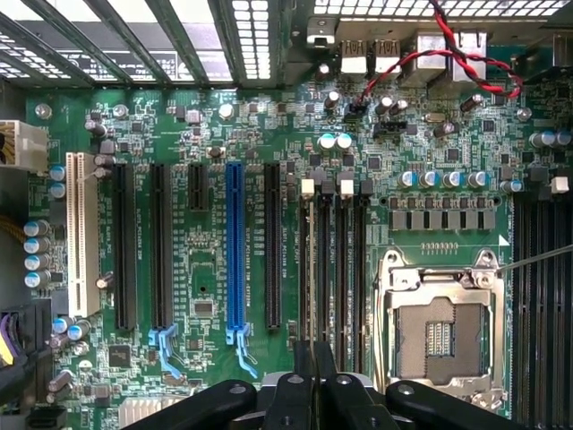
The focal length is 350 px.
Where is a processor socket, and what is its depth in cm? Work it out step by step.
Position in the image: (440, 318)
Endpoints: (381, 329), (504, 329)
Apparent span = 504 − 381 = 123 px
True span ≈ 7.3 cm
Distance = focal length × true span ÷ apparent span = 350 × 7.3 ÷ 123 = 20.8 cm
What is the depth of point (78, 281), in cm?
18.2
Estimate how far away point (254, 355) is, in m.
0.20
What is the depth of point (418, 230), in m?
0.20
